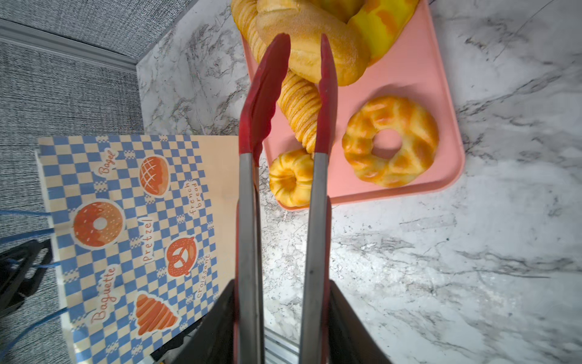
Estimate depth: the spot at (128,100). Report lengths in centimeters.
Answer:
Estimated at 75.9 centimeters.
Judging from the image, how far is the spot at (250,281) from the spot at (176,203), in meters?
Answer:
Roughly 0.259 meters.
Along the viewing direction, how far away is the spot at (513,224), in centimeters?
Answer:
It's 20.6 centimeters away.
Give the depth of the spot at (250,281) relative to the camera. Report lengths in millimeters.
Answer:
Its depth is about 79 millimeters.
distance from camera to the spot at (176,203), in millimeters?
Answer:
Maybe 296 millimeters.
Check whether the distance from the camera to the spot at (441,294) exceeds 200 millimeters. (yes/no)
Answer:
yes
